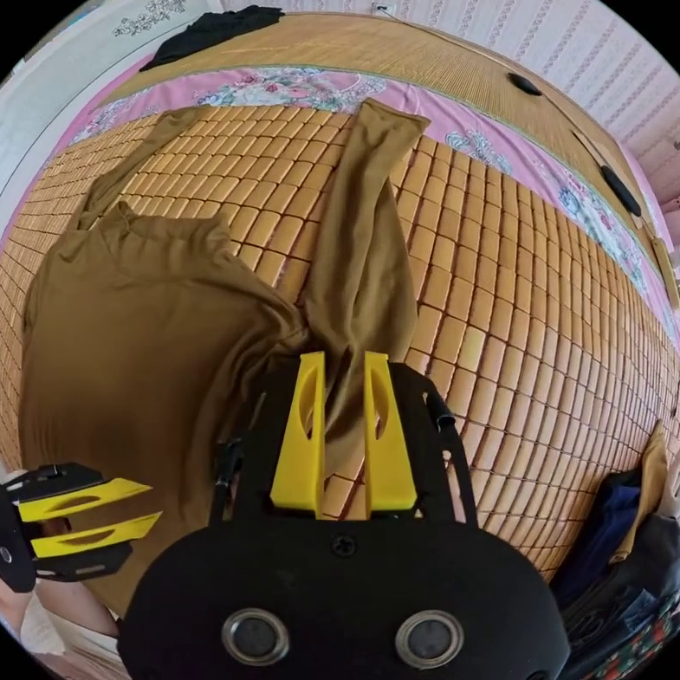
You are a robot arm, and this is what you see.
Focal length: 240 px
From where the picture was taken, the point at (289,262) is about 20.3 cm away.
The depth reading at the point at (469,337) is 19.5 cm.
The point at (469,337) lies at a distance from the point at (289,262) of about 17.0 cm.
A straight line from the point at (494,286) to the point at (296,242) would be 19.0 cm long.
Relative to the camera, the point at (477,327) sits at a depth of 19.8 cm.
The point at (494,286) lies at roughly 20.5 cm from the camera.
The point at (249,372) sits 18.2 cm from the camera.
